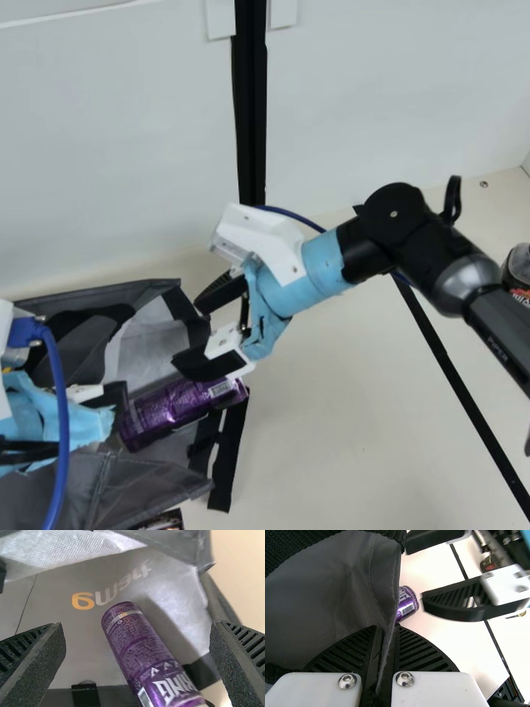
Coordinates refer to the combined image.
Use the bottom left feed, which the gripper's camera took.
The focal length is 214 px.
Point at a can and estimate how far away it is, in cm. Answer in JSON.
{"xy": [149, 669], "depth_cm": 22.3}
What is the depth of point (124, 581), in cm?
36.9
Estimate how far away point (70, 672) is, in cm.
26.3
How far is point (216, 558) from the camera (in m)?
0.34
